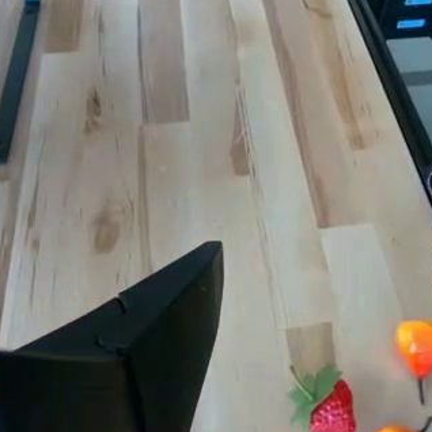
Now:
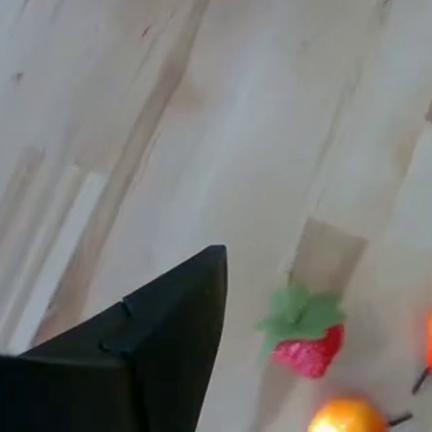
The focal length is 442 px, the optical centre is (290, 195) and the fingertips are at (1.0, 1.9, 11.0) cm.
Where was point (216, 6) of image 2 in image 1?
[154, 239]
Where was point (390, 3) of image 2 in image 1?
[257, 175]
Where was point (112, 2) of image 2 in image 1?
[87, 269]
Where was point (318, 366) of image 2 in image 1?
[346, 418]
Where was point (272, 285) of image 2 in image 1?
[286, 386]
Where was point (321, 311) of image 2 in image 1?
[325, 378]
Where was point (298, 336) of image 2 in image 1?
[318, 403]
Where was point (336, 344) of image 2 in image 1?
[347, 395]
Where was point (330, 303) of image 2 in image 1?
[328, 370]
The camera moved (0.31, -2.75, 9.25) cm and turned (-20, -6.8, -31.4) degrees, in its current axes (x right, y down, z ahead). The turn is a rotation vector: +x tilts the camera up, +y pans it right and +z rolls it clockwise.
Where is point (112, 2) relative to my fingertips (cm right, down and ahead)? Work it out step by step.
In image 1: (87, 269)
Lens distortion: small
Corrected for the turn = (87, 269) rotated by (20, 6.8, 31.4) degrees = (171, 18)
Shift in x = 171 − 112 = 59 px
Pixels from centre = 171 − 290 = -119 px
Depth = (focal length × move right − pixels from centre × move ahead) ÷ shift = (442 × 0.31 − (-119) × 9.25) ÷ 59 = (137.02 − (-1100.75)) ÷ 59 = 1237.77 ÷ 59 = 21.0 cm
Right of the camera ≈ -8.6 cm
Down from the camera ≈ -9.3 cm
From the fingertips = (right, down, depth) − fingertips = (-8.6, -9.3, 21.0) − (1.0, 1.9, 11.0) = (-9.6, -11.2, 10.0) cm
If I closed now, would that point be between the fingertips? no
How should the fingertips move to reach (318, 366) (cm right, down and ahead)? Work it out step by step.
In image 1: (346, 418)
Lens distortion: small
Corrected for the turn = (346, 418) rotated by (20, 6.8, 31.4) degrees = (315, 265)
Shift in y = 265 − 366 = -101 px
Pixels from centre = 265 − 195 = 70 px
Depth = (focal length × move down − pixels from centre × move ahead) ÷ shift = (442 × (-2.75) − 70 × 9.25) ÷ (-101) = (-1215.5 − 647.5) ÷ (-101) = -1863 ÷ (-101) = 18.4 cm
Right of the camera = (x − centre x) × depth ÷ focal length = (318 − 290) × 18.4 ÷ 442 = 1.2 cm
Down from the camera = (y − centre y) × depth ÷ focal length = (366 − 195) × 18.4 ÷ 442 = 7.1 cm
From the fingertips = (right, down, depth) − fingertips = (1.2, 7.1, 18.4) − (1.0, 1.9, 11.0) = (0.2, 5.2, 7.4) cm
If I closed now, would that point be between the fingertips? no
